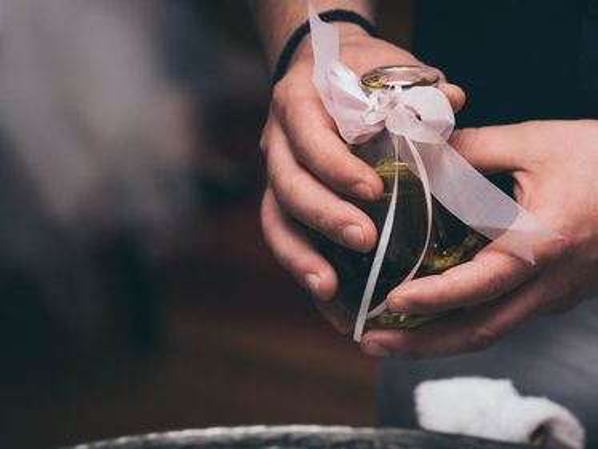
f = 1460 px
- Where along the depth axis is the ribbon bow, counting from the camera?
[a] 135.6 centimeters
[b] 277.5 centimeters
[c] 66.3 centimeters
- c
- From the camera's point of view, which is nearer: the glass jar or the white folded cloth?
[a] the white folded cloth
[b] the glass jar
- b
- What's the length of the vector from the white folded cloth at (494, 413) to the black bracelet at (306, 31)?
[a] 14.0 centimeters
[b] 23.2 centimeters
- b
- How far from the camera would you say the black bracelet is?
[a] 36.5 centimeters
[b] 79.4 centimeters
[c] 172.5 centimeters
[d] 375.1 centimeters
- b
- Measure the ribbon bow at (421, 157) to the glass jar at (406, 219), straight line.
[a] 2.9 centimeters
[b] 5.5 centimeters
- a
- What's the camera depth reading for the spot at (530, 11)?
[a] 154.7 centimeters
[b] 79.9 centimeters
- b
